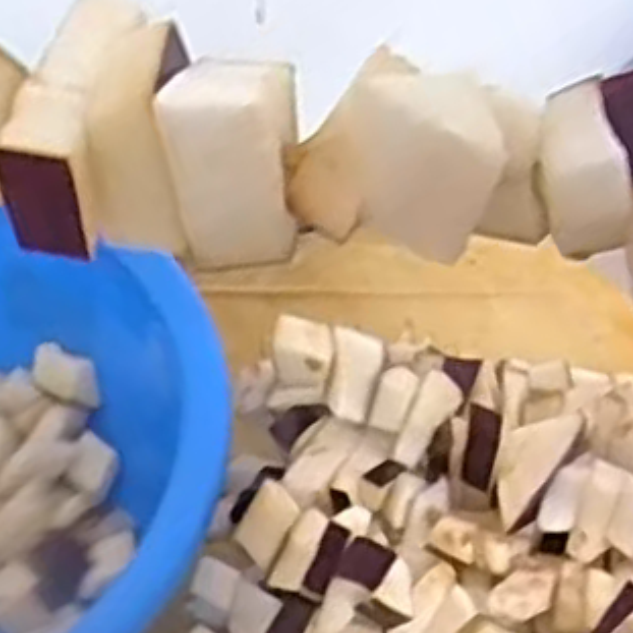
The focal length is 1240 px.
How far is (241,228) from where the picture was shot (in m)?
0.14

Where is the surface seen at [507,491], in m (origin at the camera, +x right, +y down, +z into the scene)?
(0.051, 0.047, 0.327)

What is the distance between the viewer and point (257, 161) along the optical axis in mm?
138

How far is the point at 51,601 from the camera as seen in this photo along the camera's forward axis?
37.2 centimetres

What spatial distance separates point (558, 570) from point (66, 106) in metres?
0.22

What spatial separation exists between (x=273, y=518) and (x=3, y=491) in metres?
0.13

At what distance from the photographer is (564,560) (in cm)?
32.2

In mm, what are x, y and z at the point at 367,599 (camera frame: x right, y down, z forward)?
(13, 72, 309)

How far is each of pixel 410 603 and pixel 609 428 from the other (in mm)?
85

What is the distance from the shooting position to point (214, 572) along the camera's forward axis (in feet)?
1.09

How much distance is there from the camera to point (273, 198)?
0.14 meters

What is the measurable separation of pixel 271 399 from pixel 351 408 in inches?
1.59

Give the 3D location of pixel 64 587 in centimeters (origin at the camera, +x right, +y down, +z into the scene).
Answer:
(-7.6, 8.2, 37.3)

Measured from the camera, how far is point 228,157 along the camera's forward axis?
135 millimetres

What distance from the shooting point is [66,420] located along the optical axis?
416 millimetres

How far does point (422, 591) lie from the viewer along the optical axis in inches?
12.26

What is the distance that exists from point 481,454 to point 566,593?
0.145ft
